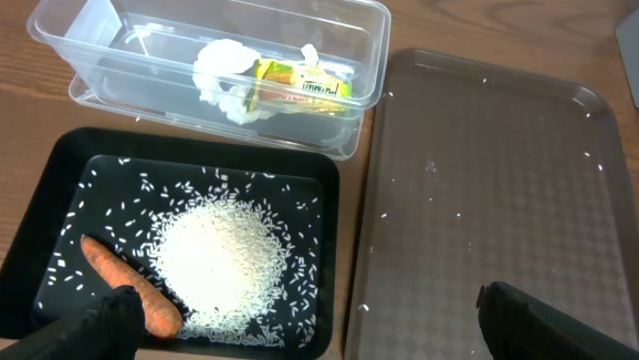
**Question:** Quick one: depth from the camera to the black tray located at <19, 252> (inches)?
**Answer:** Approximately 11.7 inches

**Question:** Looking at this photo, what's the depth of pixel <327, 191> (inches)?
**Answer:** Approximately 14.8 inches

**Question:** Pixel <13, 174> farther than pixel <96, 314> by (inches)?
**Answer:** Approximately 11.1 inches

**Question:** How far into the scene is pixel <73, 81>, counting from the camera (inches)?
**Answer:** Approximately 15.8 inches

